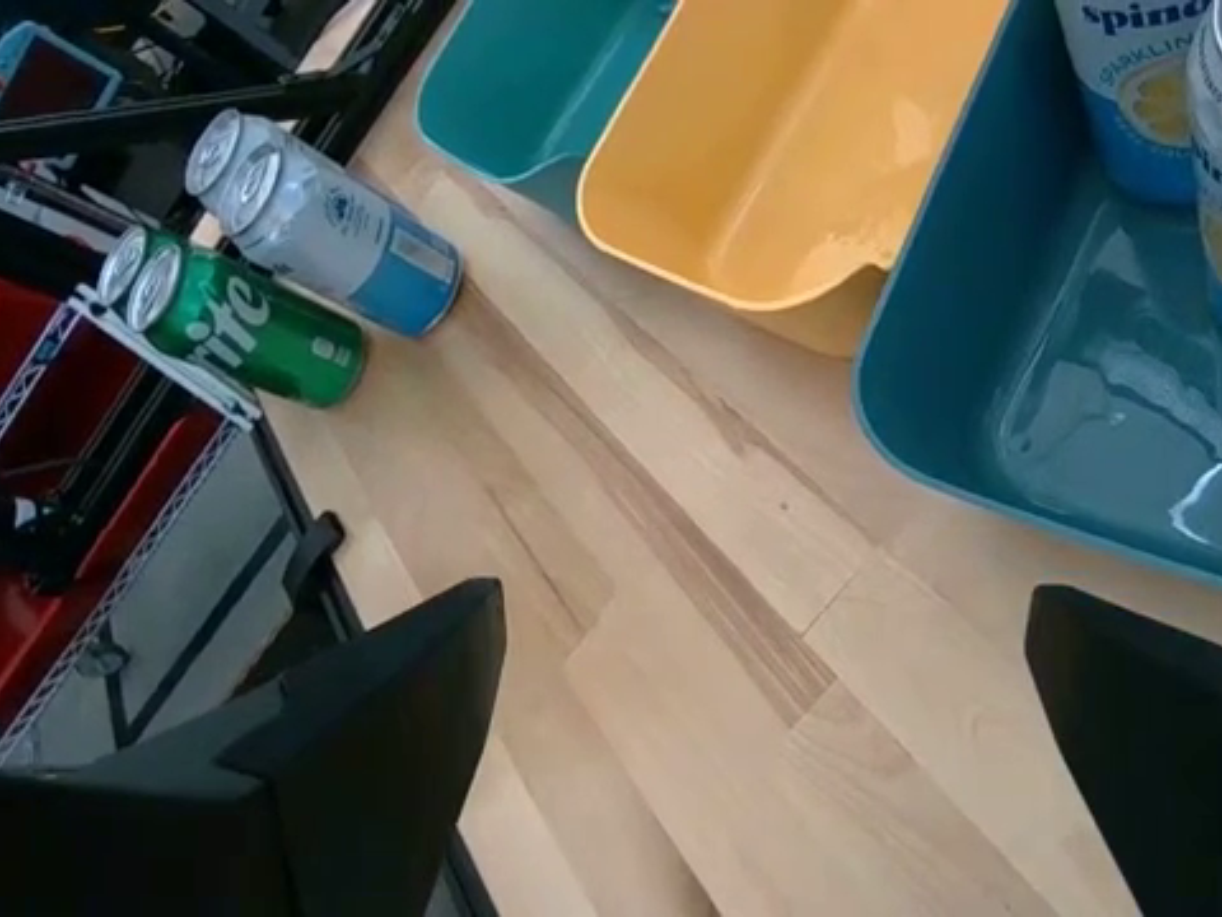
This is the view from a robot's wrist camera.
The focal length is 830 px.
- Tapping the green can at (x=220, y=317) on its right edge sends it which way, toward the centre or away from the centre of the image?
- Away from the centre.
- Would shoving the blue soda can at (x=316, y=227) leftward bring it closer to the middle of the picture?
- No.
